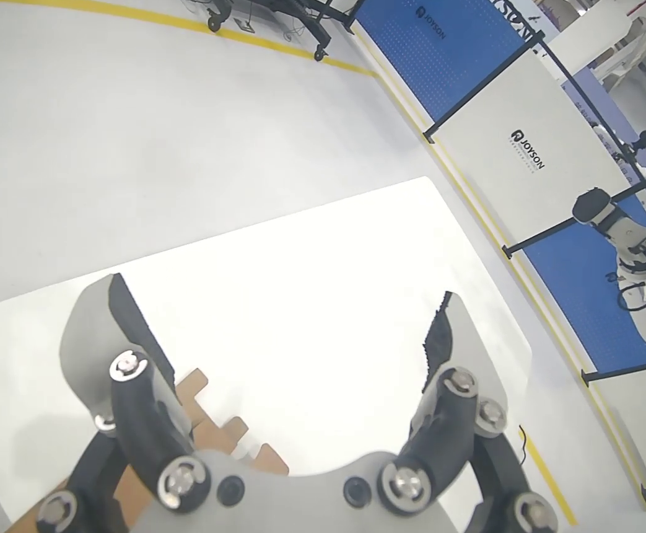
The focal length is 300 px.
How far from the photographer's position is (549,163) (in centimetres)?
267.1

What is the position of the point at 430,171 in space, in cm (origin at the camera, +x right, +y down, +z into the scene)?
(98.6, -86.5, 282.9)

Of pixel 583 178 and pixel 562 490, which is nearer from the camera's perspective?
pixel 562 490

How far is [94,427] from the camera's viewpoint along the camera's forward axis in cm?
19.5

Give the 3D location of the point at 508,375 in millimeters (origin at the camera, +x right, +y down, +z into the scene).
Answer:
(434, 255, 699)

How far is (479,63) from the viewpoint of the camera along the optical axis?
9.058 ft

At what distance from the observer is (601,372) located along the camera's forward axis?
2.858m

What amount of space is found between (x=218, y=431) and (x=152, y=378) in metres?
0.221

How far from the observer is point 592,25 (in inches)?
133.89

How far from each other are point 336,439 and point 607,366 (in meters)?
3.741

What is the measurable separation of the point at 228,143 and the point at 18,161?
2.578ft

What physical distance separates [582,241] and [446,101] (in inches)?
70.53

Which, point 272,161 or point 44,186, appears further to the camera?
point 272,161

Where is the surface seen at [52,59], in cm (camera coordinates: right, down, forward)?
(-100.0, -78.1, 97.8)

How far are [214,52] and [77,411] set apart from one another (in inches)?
77.31

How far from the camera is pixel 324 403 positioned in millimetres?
340

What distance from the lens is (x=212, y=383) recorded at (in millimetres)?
267

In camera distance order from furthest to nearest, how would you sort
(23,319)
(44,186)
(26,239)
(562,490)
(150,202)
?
(562,490) → (150,202) → (44,186) → (26,239) → (23,319)

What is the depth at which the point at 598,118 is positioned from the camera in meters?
2.403

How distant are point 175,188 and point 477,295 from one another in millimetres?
1049

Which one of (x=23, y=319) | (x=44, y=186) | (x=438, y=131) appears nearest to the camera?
(x=23, y=319)

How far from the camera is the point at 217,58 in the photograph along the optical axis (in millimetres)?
1598
